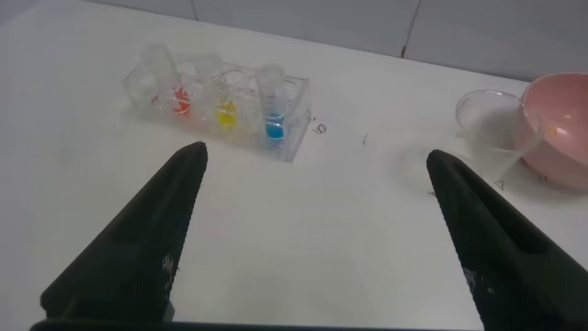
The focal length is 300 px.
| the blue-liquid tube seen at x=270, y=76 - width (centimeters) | 3 |
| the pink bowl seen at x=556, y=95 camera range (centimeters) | 37 |
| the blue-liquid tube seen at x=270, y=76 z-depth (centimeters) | 32 |
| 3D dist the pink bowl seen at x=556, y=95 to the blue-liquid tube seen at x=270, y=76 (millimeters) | 361 |
